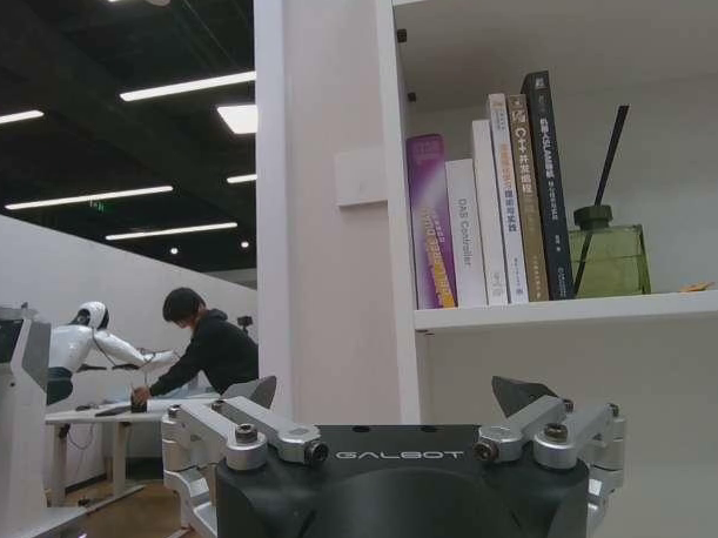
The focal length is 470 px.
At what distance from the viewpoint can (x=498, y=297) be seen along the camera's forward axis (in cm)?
47.8

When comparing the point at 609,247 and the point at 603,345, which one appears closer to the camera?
the point at 609,247

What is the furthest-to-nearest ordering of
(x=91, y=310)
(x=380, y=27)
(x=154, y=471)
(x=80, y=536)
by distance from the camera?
(x=154, y=471) → (x=91, y=310) → (x=80, y=536) → (x=380, y=27)

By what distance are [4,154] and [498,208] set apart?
6.849 meters

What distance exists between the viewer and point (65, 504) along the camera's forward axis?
125.88 inches

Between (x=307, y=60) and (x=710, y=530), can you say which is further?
(x=307, y=60)

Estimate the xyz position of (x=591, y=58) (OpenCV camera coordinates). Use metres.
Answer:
(0.302, -0.274, 0.600)

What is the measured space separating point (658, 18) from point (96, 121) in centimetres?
511.1

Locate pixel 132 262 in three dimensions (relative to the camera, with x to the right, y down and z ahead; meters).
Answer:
(-2.226, -0.063, 4.508)

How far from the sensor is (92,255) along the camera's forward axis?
4.077 metres

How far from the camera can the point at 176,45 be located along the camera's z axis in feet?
14.055

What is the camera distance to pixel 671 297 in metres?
0.401

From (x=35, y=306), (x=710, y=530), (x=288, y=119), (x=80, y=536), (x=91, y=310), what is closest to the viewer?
(x=710, y=530)

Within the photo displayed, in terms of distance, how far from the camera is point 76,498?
336.3cm

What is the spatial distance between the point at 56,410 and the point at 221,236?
3795mm

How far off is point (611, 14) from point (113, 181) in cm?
666.9

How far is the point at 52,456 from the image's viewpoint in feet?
10.172

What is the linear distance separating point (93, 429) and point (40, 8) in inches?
136.15

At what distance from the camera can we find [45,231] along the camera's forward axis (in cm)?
366.8

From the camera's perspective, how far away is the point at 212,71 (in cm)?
451.5

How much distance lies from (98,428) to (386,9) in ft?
14.012

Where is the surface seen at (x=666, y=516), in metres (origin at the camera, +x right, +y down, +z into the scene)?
(0.391, 0.314, 0.574)

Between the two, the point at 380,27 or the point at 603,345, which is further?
the point at 603,345
